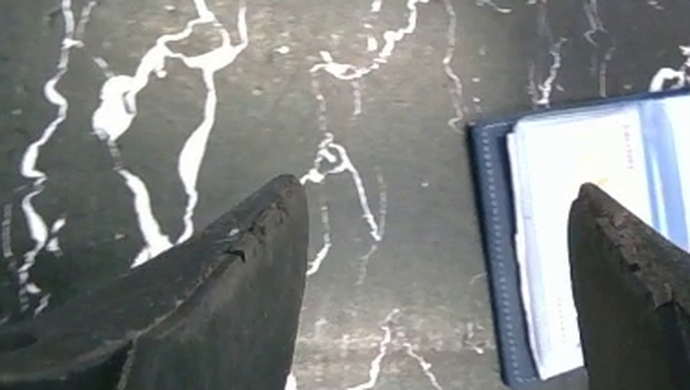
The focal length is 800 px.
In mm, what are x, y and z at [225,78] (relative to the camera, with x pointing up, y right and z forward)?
(40, -39, 272)

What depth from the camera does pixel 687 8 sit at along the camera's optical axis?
1.062ft

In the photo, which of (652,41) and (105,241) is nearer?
(105,241)

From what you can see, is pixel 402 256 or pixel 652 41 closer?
pixel 402 256

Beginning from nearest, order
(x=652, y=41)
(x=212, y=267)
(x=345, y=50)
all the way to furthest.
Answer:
(x=212, y=267), (x=345, y=50), (x=652, y=41)

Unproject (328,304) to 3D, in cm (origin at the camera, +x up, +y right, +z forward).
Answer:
(-3.7, -0.5, 28.5)

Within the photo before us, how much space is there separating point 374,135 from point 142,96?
8.0 centimetres

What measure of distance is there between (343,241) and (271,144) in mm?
43

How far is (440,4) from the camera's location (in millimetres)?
292

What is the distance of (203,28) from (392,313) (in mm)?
120

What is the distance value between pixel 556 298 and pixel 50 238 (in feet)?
0.578

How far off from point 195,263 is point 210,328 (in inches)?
0.52

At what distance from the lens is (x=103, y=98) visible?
0.262 metres

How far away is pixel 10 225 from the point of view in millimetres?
257

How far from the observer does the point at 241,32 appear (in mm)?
273

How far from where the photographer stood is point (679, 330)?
0.259 feet

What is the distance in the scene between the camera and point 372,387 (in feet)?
0.955

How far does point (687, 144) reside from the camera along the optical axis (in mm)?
311

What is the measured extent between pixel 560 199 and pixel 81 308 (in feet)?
0.762

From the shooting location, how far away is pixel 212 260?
106 millimetres

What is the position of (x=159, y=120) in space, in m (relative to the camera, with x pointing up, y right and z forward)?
(0.025, -0.059, 0.267)

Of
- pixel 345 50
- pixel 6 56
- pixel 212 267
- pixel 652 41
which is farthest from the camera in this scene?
pixel 652 41
